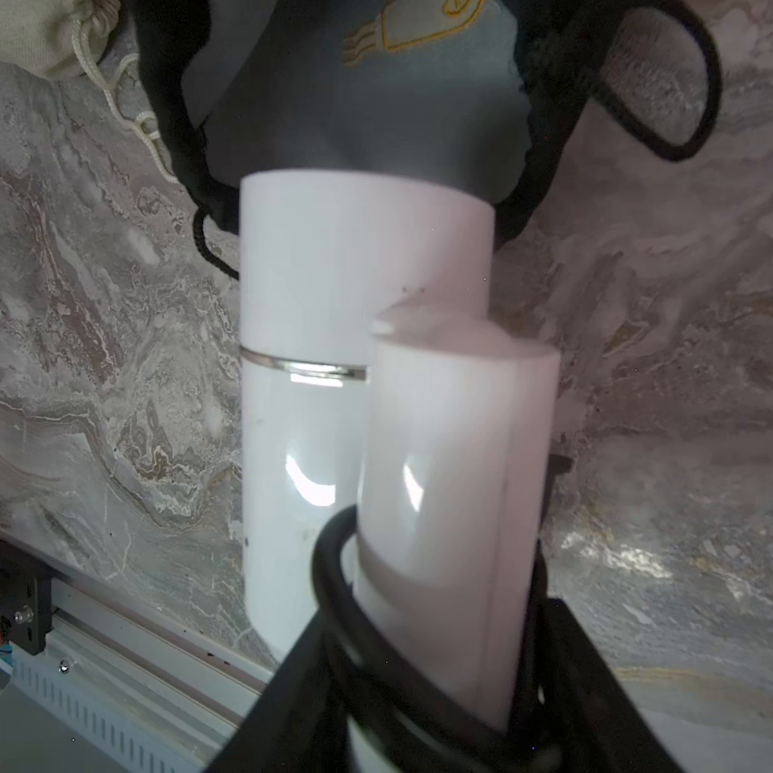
From the hand's current position, the beige pouch is to the left.
Counting only the direction the gripper points, the beige pouch is ahead of the jaw tips by 22 cm.
In the wrist view, the vertical jog that puts the tool tip in line with the beige pouch is 14 cm up.
